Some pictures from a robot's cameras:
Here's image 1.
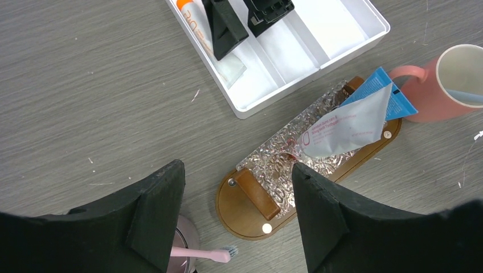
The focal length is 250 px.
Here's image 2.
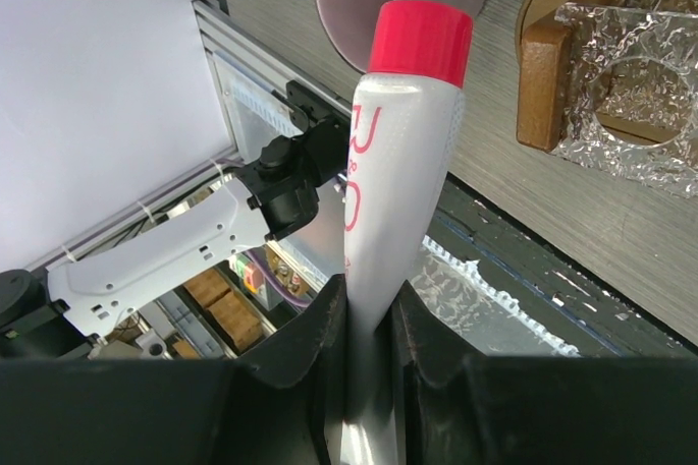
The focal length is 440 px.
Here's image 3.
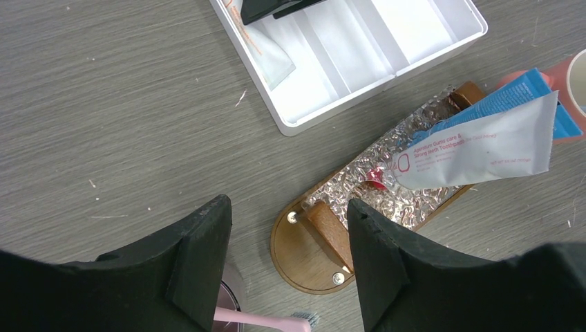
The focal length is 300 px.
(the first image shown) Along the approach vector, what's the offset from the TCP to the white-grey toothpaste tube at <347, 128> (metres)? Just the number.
0.056
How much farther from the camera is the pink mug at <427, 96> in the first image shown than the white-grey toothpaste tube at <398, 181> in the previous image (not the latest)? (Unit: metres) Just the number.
0.198
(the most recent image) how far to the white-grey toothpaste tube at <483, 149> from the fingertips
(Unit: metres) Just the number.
0.122
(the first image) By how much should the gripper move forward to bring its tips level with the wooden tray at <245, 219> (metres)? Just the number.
0.046
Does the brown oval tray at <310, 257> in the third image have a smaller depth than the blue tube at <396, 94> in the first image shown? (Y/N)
N.
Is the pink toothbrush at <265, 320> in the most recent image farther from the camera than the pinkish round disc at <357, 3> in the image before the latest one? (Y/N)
N.
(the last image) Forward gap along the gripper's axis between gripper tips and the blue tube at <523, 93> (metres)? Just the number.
0.067
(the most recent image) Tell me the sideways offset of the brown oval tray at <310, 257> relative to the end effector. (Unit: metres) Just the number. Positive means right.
+0.021
